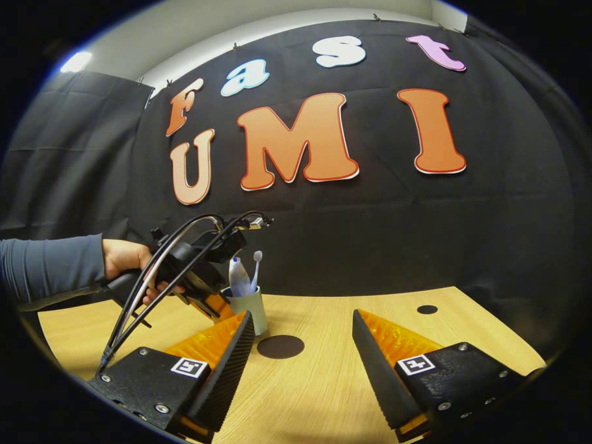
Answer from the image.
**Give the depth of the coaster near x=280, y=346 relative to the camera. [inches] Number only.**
12.4

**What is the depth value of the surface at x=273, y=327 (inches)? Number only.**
15.5

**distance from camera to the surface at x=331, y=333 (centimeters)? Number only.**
35.4

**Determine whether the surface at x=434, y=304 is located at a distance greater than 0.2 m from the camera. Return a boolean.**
true

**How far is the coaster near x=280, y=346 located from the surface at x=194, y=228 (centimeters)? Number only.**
58.9

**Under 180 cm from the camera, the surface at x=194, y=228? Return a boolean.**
true

